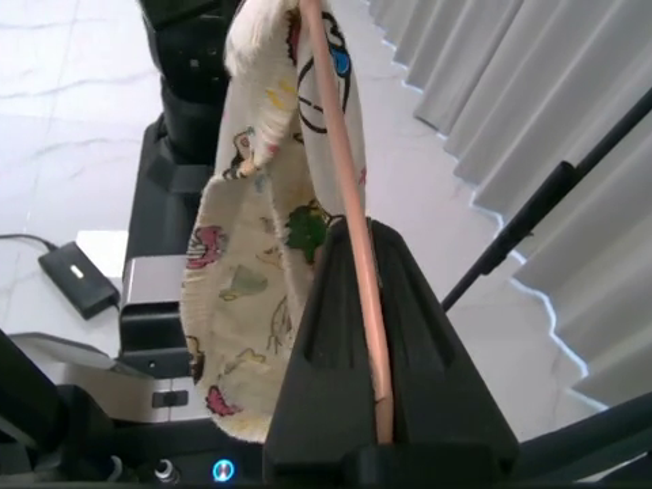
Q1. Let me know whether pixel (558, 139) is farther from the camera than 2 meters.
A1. nope

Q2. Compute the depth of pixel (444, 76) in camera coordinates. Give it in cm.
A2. About 192.1 centimeters.

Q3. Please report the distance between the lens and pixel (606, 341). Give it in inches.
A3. Around 52.1 inches.

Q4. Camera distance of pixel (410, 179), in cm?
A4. It's about 177.4 centimeters away.

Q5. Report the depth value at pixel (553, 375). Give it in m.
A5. That's 1.366 meters.

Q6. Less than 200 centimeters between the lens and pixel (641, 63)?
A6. yep

